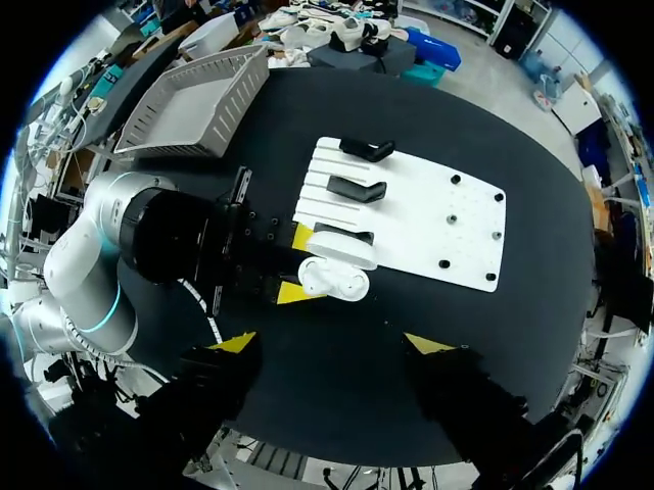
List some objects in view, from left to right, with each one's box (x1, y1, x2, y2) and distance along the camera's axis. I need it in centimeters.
- white board: [293, 138, 507, 292], 25.4 cm
- black handle: [314, 223, 374, 245], 22.7 cm
- black handle: [327, 176, 387, 203], 24.1 cm
- black handle: [339, 139, 395, 162], 24.8 cm

